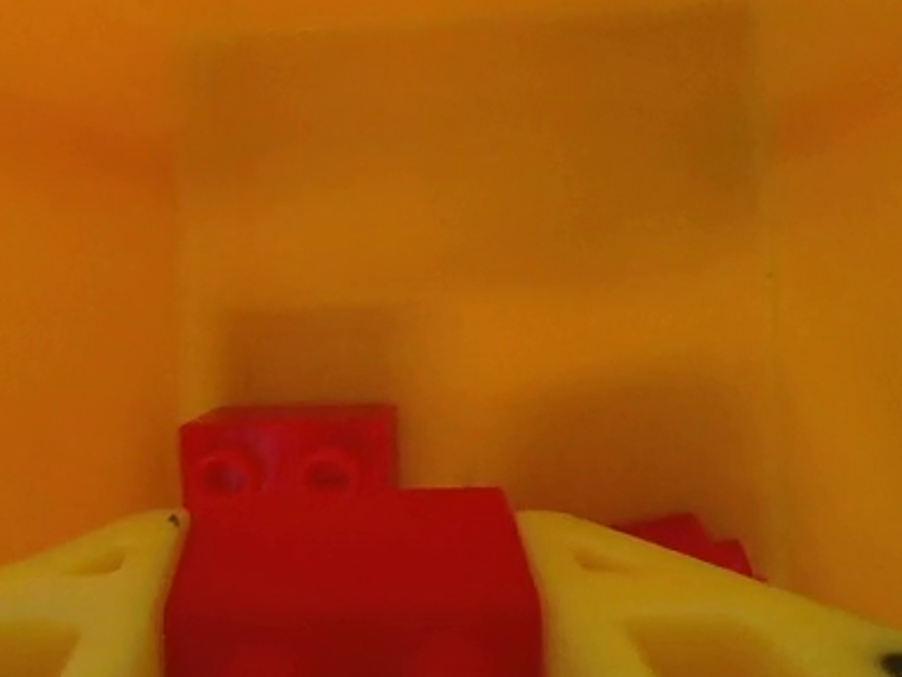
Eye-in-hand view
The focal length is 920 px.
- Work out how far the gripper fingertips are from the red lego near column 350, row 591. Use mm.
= 20
